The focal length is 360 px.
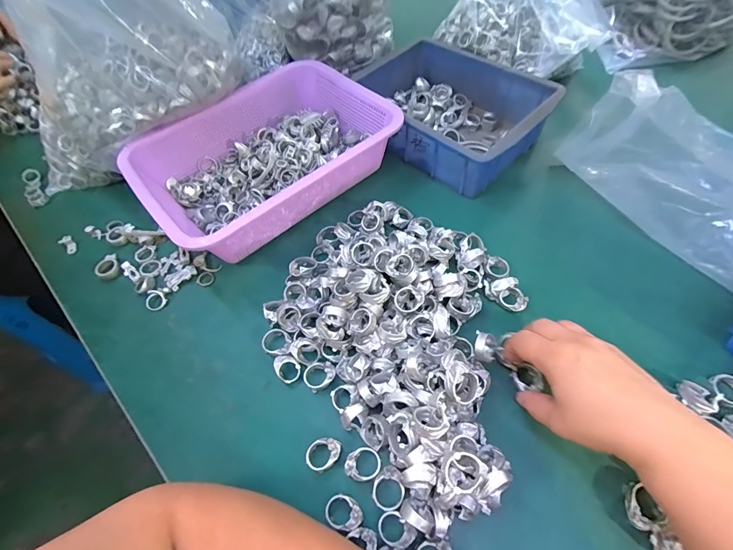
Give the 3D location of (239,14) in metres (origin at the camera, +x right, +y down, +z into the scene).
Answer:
(-0.229, -0.470, 0.641)

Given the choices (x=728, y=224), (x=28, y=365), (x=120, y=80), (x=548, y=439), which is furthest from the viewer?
(x=28, y=365)

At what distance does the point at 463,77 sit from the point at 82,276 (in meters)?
0.572

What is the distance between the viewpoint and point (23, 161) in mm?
564

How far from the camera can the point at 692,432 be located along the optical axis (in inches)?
8.12

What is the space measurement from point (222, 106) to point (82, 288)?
279 mm

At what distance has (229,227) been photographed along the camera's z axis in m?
0.342

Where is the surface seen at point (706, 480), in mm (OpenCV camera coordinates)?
(186, 113, 194)

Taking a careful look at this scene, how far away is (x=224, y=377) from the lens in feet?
1.160

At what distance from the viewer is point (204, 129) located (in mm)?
463

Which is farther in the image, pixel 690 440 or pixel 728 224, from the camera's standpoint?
pixel 728 224

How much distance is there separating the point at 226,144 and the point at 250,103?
65 mm

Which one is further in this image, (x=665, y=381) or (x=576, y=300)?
(x=576, y=300)

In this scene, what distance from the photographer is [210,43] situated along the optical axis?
0.468 meters

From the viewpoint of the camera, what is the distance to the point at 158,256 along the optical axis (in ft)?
1.400

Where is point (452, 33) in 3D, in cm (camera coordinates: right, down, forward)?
(12.7, -35.8, 52.8)

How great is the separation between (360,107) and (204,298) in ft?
1.044

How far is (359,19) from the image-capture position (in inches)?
20.33

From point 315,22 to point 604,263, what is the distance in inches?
19.42

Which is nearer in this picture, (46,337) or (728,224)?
(728,224)

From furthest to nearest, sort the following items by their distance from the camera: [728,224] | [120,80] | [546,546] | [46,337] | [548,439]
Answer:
1. [46,337]
2. [120,80]
3. [728,224]
4. [548,439]
5. [546,546]

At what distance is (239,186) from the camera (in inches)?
17.67

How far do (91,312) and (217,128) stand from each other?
0.270 meters
